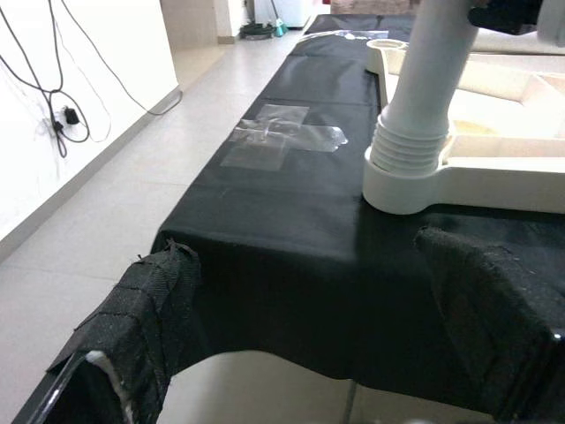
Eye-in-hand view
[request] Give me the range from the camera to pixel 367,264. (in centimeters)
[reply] 22.9 centimeters.
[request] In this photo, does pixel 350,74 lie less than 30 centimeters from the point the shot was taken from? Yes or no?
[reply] No.
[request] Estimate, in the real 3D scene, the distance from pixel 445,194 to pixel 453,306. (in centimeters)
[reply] 19.8 centimeters.
